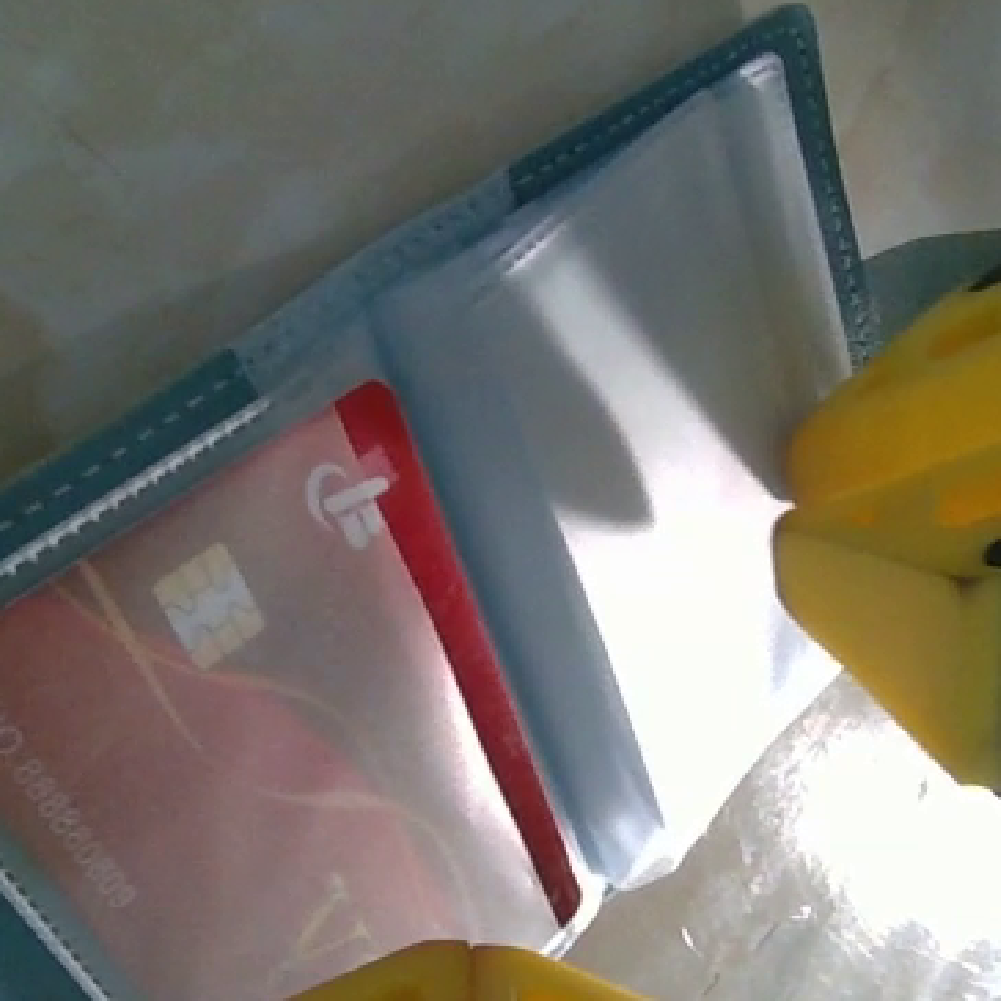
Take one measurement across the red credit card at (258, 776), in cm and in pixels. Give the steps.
Actual size: about 5.5 cm
Edges: (61, 891), (487, 645)
Size in the image = sqrt((487 - 61)^2 + (891 - 645)^2) = 492 px
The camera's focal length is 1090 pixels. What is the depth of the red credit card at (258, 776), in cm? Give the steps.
Depth = focal length * actual size / size in the image = 1090 * 5.5 / 492 = 12.2 cm
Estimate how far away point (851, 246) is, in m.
0.17
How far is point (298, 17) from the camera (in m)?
0.11
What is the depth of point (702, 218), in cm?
14.2
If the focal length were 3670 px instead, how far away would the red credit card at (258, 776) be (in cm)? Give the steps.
Depth = focal length * actual size / size in the image = 3670 * 5.5 / 492 = 41.0 cm
